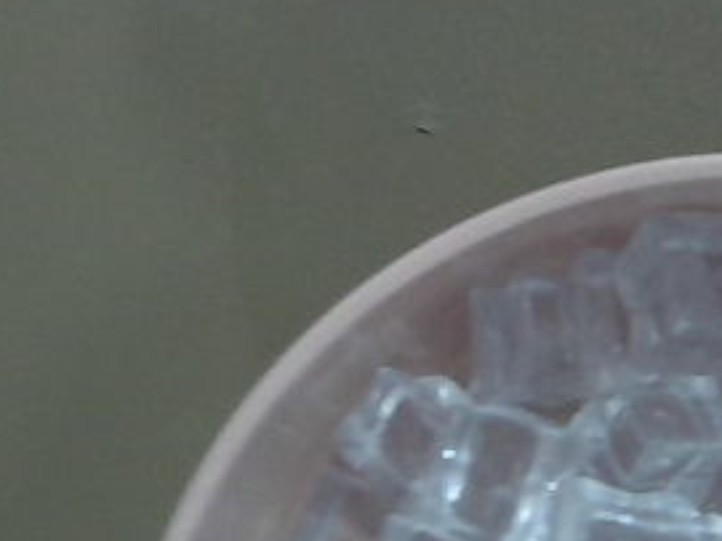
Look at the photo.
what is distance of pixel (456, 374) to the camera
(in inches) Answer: About 9.1 inches from the camera.
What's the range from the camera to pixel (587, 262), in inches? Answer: Somewhere near 8.8 inches.
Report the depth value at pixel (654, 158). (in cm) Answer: It's about 28.0 centimeters away.
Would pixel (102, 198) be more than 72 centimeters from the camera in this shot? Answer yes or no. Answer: no
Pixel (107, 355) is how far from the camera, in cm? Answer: The camera is 29.6 centimeters from pixel (107, 355).
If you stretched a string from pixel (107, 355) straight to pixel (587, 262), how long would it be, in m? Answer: About 0.127 meters.
